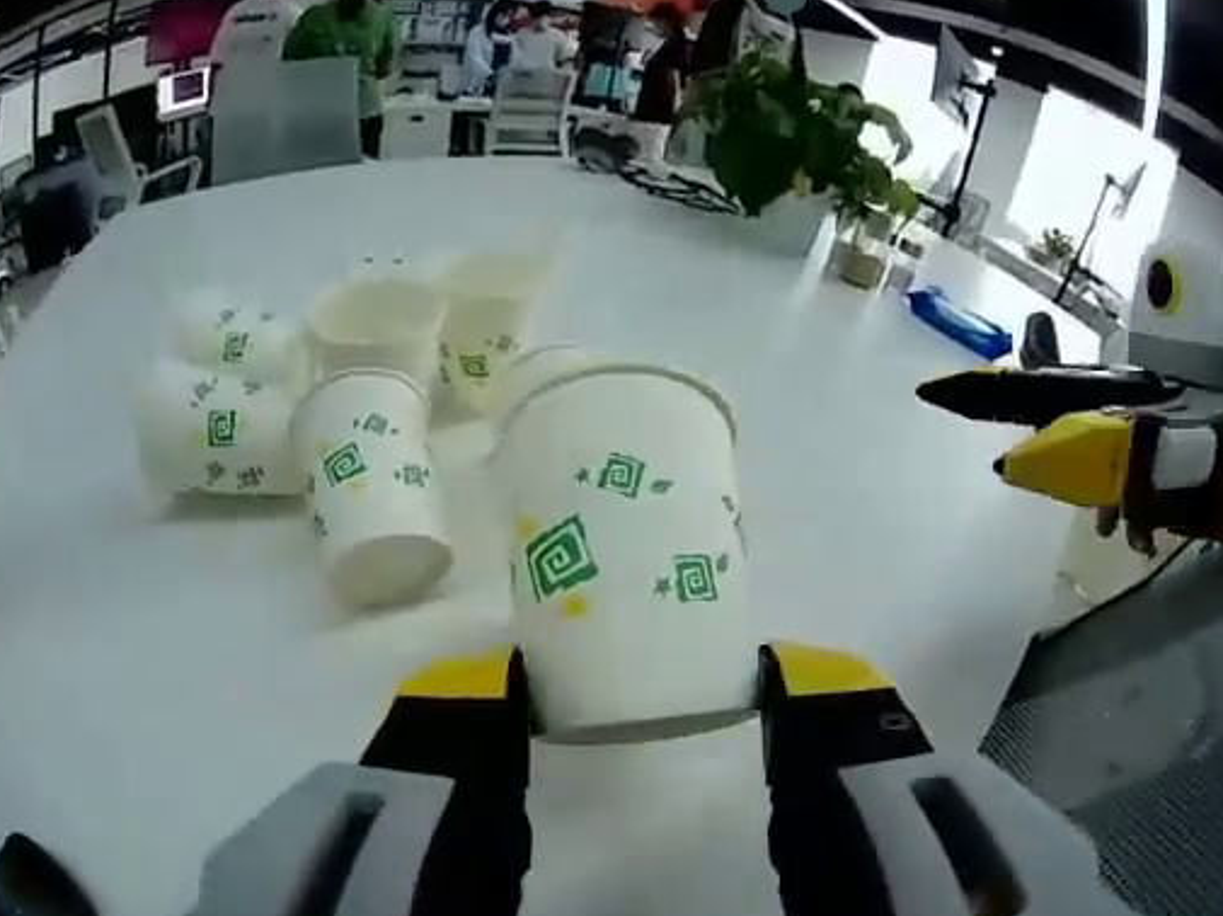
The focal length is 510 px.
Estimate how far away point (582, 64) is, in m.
3.349
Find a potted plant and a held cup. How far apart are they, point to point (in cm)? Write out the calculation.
Potted plant: at (802, 139), depth ~ 60.5 cm
Held cup: at (621, 551), depth ~ 9.6 cm
Gap across the image ~ 45.6 cm
Depth gap = 60.5 - 9.6 = 50.9 cm
Total distance = sqrt(gap across the image**2 + depth gap**2) = sqrt(45.6**2 + 50.9**2) = 68.3 cm
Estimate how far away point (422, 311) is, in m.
0.235
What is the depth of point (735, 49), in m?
1.318
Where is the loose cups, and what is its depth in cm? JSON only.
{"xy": [323, 410], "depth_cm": 19.0}
